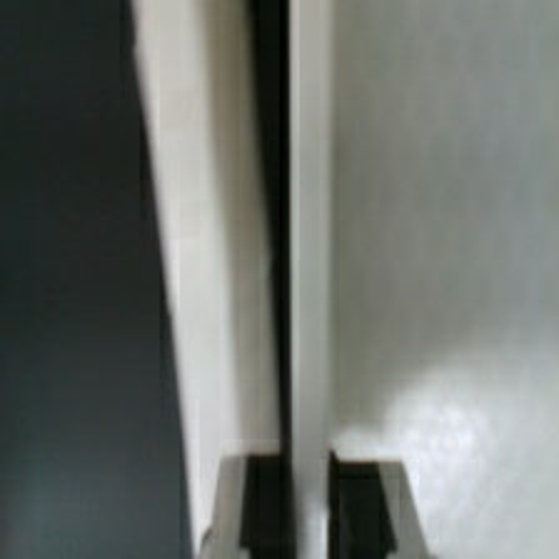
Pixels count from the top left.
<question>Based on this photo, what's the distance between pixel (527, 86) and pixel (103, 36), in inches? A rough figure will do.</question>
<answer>6</answer>
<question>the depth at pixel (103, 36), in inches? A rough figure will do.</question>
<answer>6</answer>
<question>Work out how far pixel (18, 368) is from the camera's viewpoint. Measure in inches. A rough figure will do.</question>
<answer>8</answer>
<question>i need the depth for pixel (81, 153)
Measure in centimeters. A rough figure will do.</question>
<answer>17</answer>
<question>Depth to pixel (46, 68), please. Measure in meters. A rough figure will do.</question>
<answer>0.17</answer>
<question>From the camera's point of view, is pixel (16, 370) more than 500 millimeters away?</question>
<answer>no</answer>
